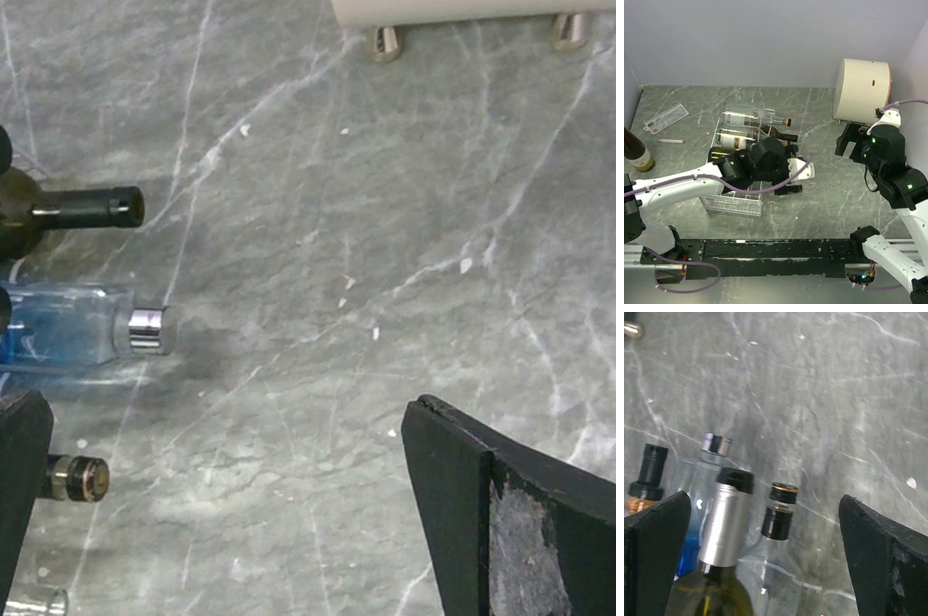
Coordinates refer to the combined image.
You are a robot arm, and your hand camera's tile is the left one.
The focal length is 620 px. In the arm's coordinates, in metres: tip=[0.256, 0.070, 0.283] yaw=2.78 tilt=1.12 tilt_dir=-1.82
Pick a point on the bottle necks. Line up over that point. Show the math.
Bottle necks: at (63, 206)
Where the gripper would land: (339, 453)
Offset right in the image: about -0.183 m
Offset up in the image: about 0.170 m
Image right, in the arm's axes = (cos(yaw), sin(yaw)) = (cos(2.78), sin(2.78)) = (-0.935, 0.354)
Image up, in the arm's axes = (-sin(yaw), cos(yaw)) = (-0.354, -0.935)
Move = offset right * image right + offset up * image up = -0.183 * (-0.935, 0.354) + 0.170 * (-0.354, -0.935) = (0.111, -0.224) m
Target = tip + move = (0.256, 0.070) + (0.111, -0.224) = (0.367, -0.154) m
Distance to move = sqrt(0.111^2 + (-0.224)^2) = 0.250 m
Already lined up (within 0.02 m)? 0.250 >= 0.02, so no
